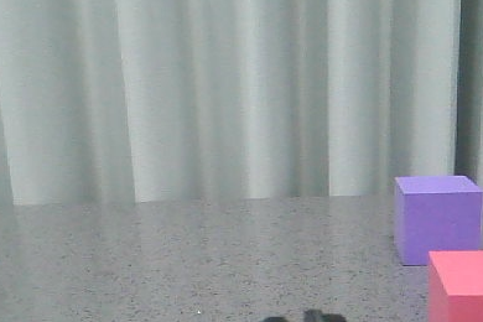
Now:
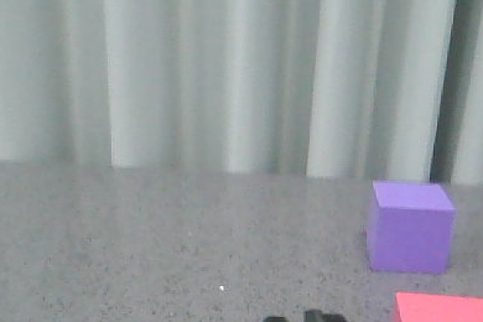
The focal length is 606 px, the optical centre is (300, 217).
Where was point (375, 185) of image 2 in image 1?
[398, 179]
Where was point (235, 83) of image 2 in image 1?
[252, 109]
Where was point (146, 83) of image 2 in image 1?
[165, 118]
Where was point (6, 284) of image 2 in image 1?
[32, 299]
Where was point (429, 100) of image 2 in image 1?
[445, 110]
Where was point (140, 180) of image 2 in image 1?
[163, 211]
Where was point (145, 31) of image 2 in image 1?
[161, 68]
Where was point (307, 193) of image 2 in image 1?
[331, 209]
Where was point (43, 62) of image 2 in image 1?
[66, 107]
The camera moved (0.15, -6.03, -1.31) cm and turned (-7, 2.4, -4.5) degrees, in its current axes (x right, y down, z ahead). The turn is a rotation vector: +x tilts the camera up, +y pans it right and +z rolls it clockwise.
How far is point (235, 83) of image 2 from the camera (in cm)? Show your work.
In image 1: (252, 109)
Lens distortion: small
Without the rotation = (252, 109) rotated by (7, -2.4, 4.5) degrees = (236, 25)
Parallax in y = 25 - 83 = -58 px
Pixels from centre = 25 - 217 = -192 px
Depth = (focal length * move down - pixels from centre * move ahead) / parallax = (606 * (-6.03) - (-192) * (-1.31)) / (-58) = (-3654.18 - 251.52) / (-58) = -3905.7 / (-58) = 67.3 cm
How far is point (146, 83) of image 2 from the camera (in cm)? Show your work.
In image 1: (165, 118)
Lens distortion: small
Without the rotation = (165, 118) rotated by (7, -2.4, 4.5) degrees = (145, 27)
Parallax in y = 27 - 83 = -56 px
Pixels from centre = 27 - 217 = -190 px
Depth = (focal length * move down - pixels from centre * move ahead) / parallax = (606 * (-6.03) - (-190) * (-1.31)) / (-56) = (-3654.18 - 248.9) / (-56) = -3903.08 / (-56) = 69.7 cm
